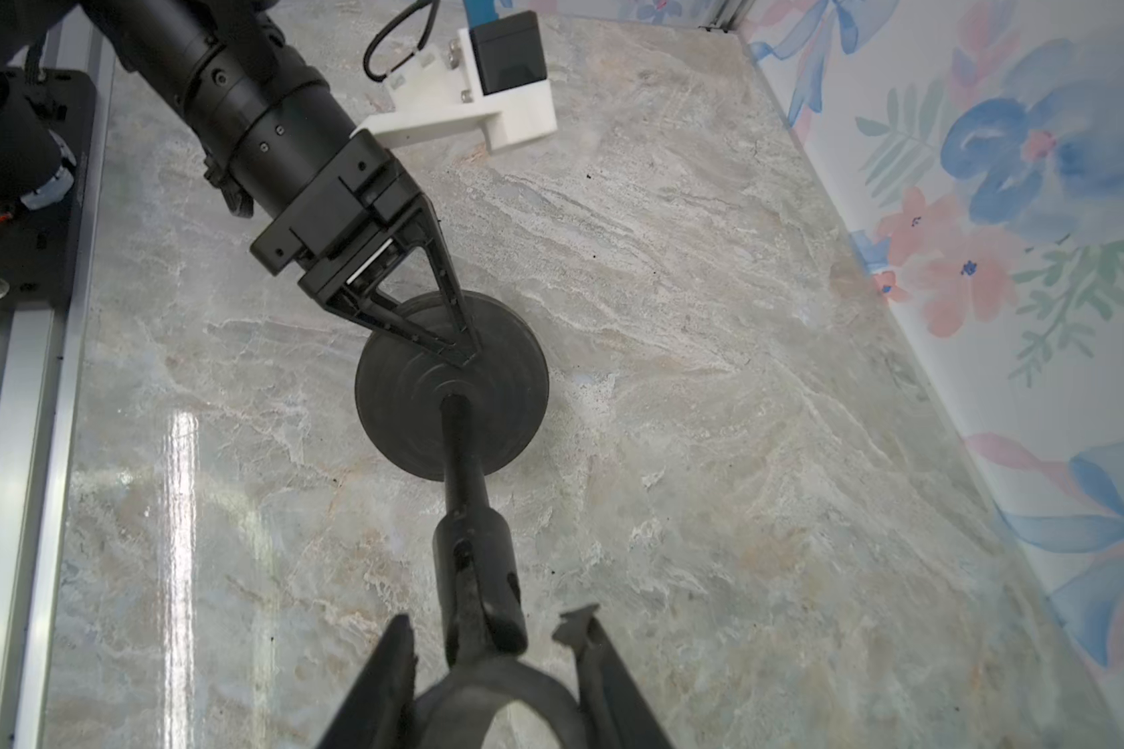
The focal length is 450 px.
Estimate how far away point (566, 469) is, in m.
0.34
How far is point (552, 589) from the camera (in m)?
0.30
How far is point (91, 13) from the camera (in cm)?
17.3
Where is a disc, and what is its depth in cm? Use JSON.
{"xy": [405, 380], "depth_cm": 23.9}
